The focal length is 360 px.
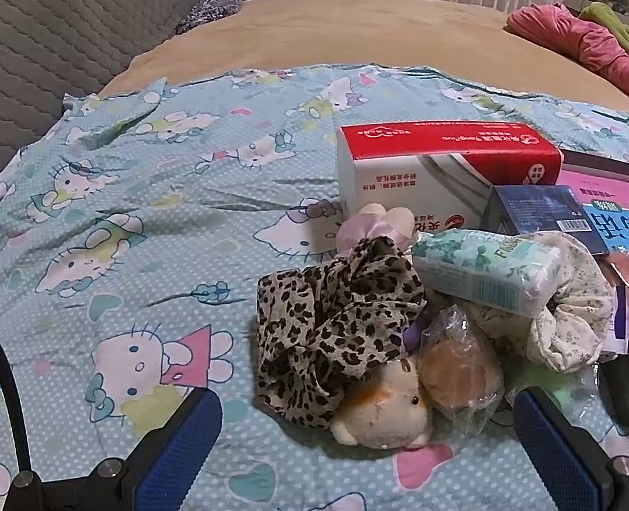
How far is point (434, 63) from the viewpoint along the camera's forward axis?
60.9 centimetres

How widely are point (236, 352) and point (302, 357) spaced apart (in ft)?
0.231

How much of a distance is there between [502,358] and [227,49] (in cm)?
81.9

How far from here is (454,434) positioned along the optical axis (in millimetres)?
180

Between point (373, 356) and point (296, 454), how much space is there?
79 mm

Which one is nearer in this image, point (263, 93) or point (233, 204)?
point (233, 204)

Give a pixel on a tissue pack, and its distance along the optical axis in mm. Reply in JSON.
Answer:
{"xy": [485, 270], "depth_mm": 158}

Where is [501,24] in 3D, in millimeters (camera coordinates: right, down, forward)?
(668, -921, 1035)

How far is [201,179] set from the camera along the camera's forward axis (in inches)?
13.98

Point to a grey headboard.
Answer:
(24, 55)

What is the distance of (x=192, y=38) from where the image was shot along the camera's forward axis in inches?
33.02

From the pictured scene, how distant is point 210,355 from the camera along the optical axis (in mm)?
226

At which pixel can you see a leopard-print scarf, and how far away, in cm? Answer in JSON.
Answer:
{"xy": [327, 323], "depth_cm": 17.5}

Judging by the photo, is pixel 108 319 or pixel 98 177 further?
pixel 98 177

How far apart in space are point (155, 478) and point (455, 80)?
654mm

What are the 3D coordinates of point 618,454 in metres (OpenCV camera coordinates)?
(0.200, 0.131, 0.146)

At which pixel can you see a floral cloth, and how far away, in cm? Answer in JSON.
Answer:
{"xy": [566, 311], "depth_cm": 17.0}

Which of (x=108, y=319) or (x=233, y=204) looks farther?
(x=233, y=204)

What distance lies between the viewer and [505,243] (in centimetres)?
16.6

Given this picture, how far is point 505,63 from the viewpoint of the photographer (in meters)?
0.653

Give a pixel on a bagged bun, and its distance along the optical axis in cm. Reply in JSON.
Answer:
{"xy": [455, 364], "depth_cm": 16.3}

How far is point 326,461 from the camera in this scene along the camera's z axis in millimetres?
174

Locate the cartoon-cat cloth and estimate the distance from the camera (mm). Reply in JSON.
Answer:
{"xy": [82, 241], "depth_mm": 312}
